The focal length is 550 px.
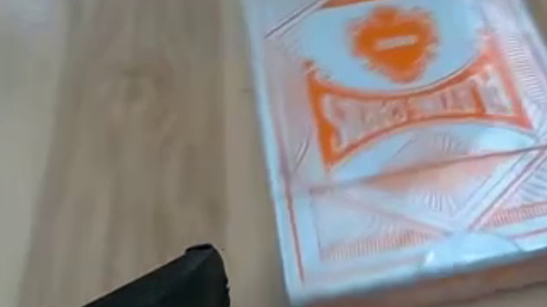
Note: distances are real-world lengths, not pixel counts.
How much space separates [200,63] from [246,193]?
0.047 m

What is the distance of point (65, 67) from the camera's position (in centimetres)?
17.2

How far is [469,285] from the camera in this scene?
0.356ft

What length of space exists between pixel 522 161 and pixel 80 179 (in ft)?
0.346

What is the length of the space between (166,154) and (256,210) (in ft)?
0.099

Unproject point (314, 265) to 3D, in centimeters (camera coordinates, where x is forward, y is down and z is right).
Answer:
(10.1, 2.0, 0.8)

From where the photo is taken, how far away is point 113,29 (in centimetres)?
17.9

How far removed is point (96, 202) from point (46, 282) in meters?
0.021

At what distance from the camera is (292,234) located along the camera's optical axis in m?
0.105

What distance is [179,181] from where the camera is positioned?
0.141 metres

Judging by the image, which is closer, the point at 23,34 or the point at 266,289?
the point at 266,289

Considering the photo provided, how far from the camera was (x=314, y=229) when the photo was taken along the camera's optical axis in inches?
4.13

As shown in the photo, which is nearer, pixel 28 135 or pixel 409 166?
pixel 409 166

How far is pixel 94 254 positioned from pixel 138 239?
0.010 metres

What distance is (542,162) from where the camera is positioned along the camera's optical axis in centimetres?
10.4

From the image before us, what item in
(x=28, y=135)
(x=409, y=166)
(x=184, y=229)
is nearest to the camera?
(x=409, y=166)

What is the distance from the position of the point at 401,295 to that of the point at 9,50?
0.140 m

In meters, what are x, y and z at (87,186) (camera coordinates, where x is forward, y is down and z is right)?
(0.145, 0.008, -0.045)

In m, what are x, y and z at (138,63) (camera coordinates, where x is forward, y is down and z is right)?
(0.168, -0.025, -0.038)

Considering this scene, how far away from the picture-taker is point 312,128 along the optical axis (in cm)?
11.9

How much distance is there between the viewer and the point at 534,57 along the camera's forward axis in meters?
0.119

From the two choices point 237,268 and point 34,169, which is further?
point 34,169

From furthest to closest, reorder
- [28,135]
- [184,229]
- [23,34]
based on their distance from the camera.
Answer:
[23,34], [28,135], [184,229]
